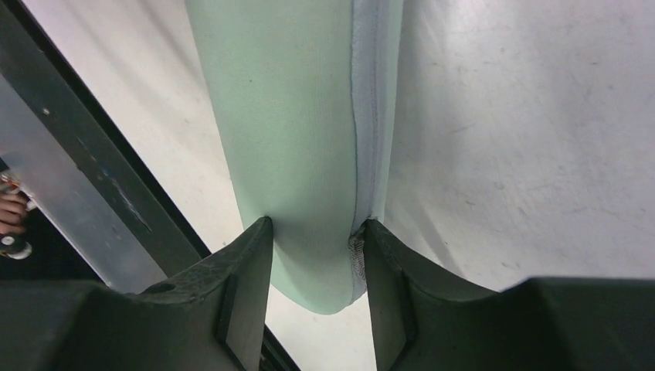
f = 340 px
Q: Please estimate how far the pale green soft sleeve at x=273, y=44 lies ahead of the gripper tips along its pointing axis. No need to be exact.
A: 27 mm.
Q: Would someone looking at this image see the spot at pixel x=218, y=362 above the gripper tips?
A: No.
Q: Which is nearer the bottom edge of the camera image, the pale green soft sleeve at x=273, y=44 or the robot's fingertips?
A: The robot's fingertips.
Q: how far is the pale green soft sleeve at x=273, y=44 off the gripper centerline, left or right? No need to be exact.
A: Left by 14 mm.
